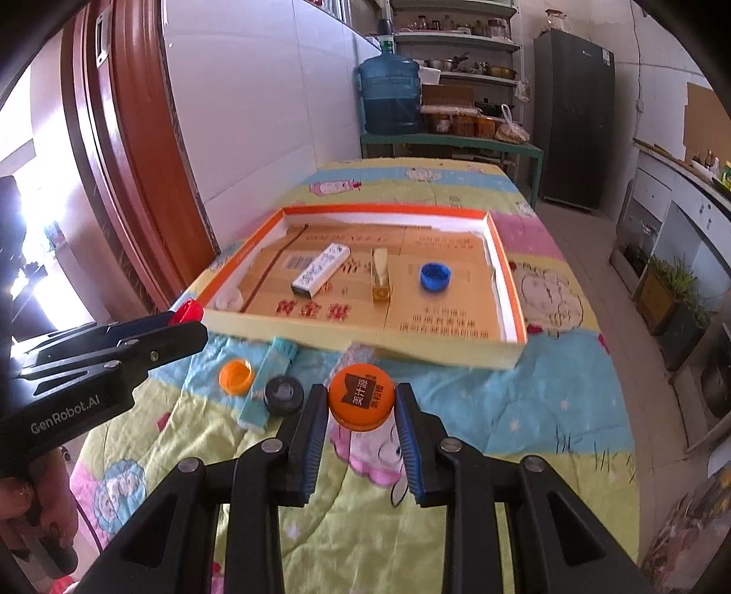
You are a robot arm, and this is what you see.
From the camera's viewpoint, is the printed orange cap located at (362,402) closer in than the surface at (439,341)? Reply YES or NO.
YES
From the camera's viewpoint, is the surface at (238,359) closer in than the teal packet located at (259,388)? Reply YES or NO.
NO
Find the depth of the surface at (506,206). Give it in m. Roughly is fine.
Looks like 0.42 m.
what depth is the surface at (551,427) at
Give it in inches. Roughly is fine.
I'd say 6 in.
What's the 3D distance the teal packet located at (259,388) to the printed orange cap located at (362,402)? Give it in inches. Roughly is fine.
5 in
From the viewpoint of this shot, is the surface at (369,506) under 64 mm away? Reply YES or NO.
NO
